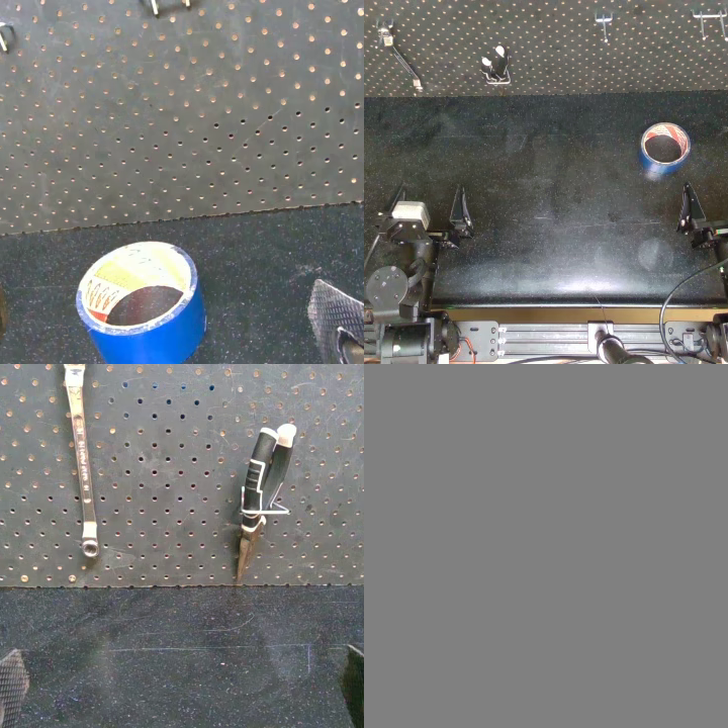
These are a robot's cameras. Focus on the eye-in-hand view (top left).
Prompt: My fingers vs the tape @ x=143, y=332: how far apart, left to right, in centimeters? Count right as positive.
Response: -1.1

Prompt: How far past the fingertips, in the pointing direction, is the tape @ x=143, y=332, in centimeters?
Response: 6.9

